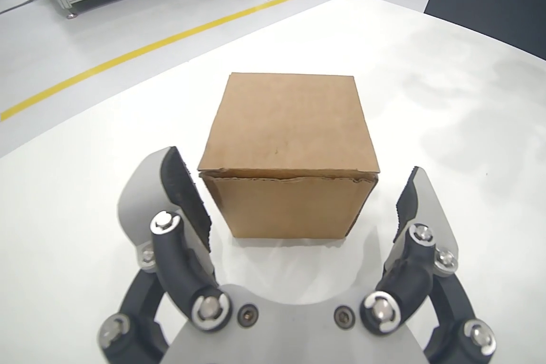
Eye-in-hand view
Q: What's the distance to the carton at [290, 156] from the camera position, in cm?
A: 10.6 cm
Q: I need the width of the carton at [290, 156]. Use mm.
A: 81 mm
